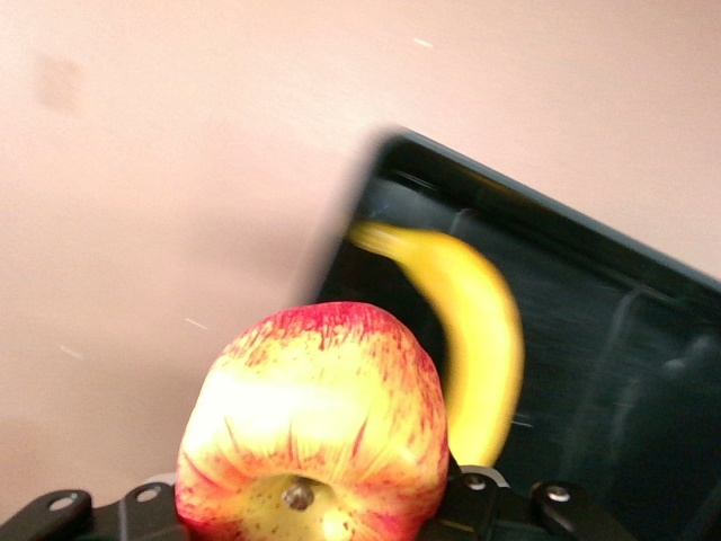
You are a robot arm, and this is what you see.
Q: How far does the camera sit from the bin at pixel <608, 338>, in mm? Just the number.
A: 279
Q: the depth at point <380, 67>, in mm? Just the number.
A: 253
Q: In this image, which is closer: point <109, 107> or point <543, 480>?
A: point <109, 107>
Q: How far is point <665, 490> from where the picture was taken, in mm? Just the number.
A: 300
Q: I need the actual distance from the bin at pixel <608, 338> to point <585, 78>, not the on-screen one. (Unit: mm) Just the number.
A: 160
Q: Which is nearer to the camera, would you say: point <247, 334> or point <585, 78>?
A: point <247, 334>
